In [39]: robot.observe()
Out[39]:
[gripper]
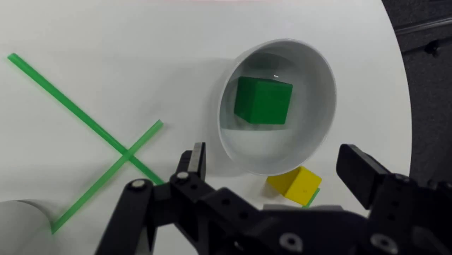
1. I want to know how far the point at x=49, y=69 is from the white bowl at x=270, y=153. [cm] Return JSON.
{"answer_cm": 28.3}
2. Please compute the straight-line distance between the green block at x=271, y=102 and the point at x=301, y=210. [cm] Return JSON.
{"answer_cm": 20.7}
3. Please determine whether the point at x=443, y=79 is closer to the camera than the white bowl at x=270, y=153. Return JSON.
{"answer": false}
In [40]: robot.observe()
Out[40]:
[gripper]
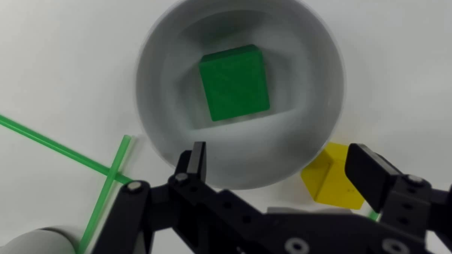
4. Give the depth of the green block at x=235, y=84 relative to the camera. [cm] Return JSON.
{"answer_cm": 21.0}
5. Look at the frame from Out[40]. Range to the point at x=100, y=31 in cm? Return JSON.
{"answer_cm": 24.6}
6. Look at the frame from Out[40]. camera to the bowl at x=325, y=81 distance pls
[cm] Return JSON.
{"answer_cm": 21.6}
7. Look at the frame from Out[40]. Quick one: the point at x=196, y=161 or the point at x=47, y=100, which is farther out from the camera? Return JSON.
{"answer": "point at x=47, y=100"}
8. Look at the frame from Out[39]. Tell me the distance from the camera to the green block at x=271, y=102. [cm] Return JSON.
{"answer_cm": 28.8}
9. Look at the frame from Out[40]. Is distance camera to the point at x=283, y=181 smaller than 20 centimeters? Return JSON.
{"answer": false}
